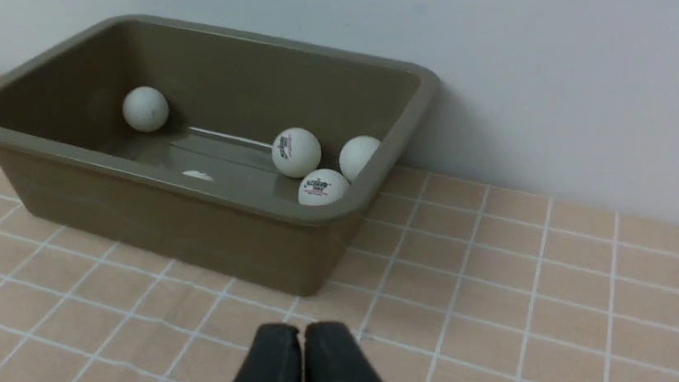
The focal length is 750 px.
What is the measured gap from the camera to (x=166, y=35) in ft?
2.106

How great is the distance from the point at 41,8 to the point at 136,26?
12.4cm

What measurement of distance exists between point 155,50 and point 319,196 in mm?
225

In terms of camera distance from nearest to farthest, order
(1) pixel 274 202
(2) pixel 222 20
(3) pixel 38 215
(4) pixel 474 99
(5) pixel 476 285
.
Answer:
(1) pixel 274 202, (5) pixel 476 285, (3) pixel 38 215, (4) pixel 474 99, (2) pixel 222 20

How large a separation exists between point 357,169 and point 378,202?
3.4cm

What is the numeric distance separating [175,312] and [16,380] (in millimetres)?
104

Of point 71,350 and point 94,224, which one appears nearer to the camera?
point 71,350

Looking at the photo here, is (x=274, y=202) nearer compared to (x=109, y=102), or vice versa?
(x=274, y=202)

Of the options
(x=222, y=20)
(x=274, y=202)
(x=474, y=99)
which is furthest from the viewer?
(x=222, y=20)

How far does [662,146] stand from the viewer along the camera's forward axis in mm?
565

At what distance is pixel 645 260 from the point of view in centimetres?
55.3

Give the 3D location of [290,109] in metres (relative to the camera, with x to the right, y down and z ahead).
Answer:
(-0.042, -0.069, 0.633)

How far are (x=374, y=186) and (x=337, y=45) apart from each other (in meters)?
0.203

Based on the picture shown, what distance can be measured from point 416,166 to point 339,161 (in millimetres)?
79

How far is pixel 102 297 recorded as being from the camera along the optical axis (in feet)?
1.614

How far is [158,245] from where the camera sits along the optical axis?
51.8cm

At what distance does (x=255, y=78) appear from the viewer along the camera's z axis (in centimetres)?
63.1

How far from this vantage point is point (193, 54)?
2.104 feet

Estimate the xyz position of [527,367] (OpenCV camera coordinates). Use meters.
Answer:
(0.111, 0.105, 0.461)

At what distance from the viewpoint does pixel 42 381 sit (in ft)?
1.414

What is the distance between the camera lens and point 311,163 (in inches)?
23.99

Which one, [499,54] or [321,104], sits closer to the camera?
[499,54]

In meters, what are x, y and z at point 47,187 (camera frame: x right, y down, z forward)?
(-0.207, -0.002, 0.519)
